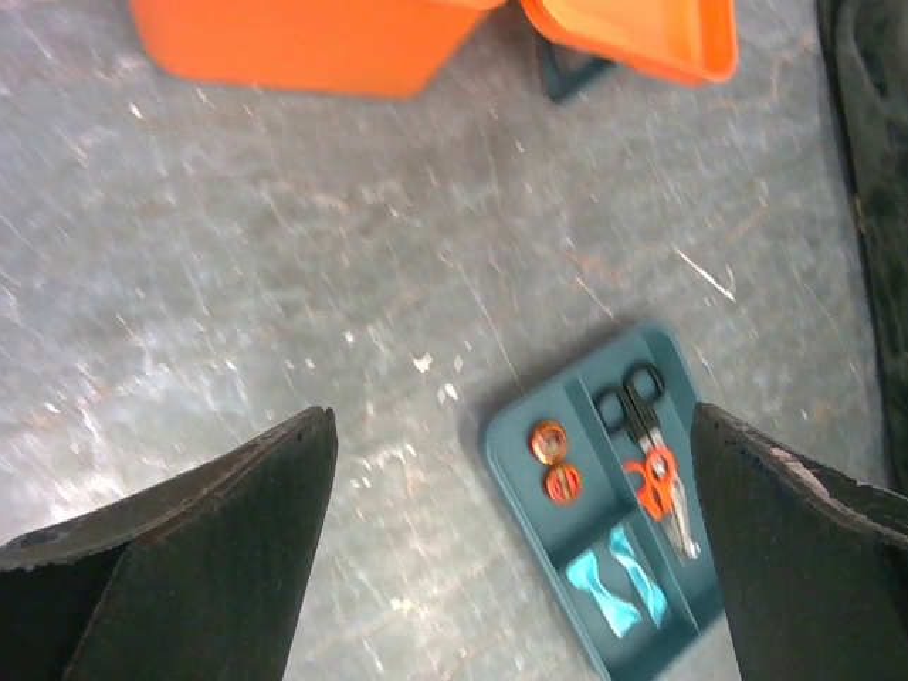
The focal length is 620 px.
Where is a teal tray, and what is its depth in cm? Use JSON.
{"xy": [569, 528], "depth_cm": 40.7}
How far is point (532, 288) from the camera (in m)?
0.40
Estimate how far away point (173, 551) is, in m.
0.08
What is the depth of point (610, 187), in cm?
43.1
